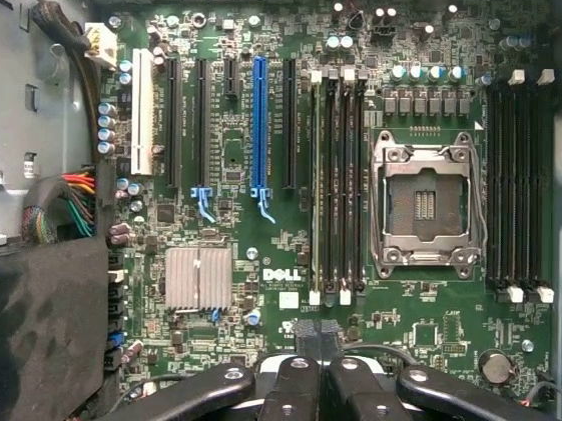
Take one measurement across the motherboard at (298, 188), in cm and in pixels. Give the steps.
Actual span ≈ 30.0 cm
Endpoints: (118, 189), (547, 187)
Span in the image = √((547 − 118)² + (189 − 187)²) = 429 px
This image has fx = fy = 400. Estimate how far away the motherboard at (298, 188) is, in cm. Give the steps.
Distance = focal length × actual span ÷ span in the image = 400 × 30.0 ÷ 429 = 28.0 cm
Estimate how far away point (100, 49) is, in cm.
25.8
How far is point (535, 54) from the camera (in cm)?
27.8
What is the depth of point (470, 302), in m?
0.28
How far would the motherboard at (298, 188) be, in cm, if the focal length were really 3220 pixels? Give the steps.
Distance = focal length × actual span ÷ span in the image = 3220 × 30.0 ÷ 429 = 225.2 cm
